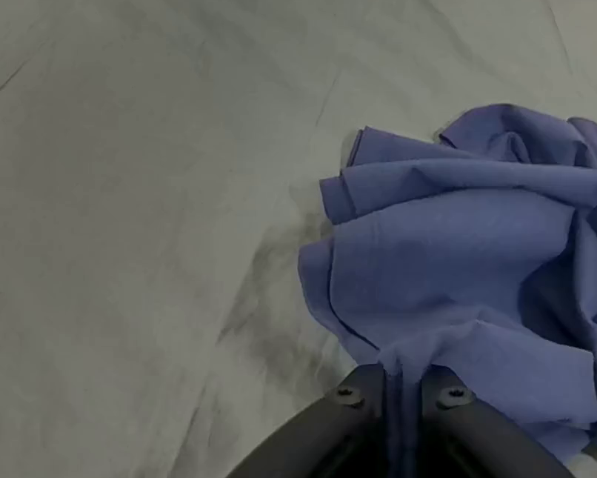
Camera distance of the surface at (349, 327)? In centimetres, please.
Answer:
Roughly 19.0 centimetres.
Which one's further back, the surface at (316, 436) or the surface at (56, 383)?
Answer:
The surface at (56, 383) is deeper.
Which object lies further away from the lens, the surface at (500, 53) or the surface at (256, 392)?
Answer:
It would be the surface at (500, 53).
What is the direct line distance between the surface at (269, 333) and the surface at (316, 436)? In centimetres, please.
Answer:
Approximately 11.7 centimetres.
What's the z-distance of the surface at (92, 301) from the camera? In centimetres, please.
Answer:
That's 19.9 centimetres.
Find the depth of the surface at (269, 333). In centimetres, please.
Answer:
Somewhere near 19.7 centimetres.
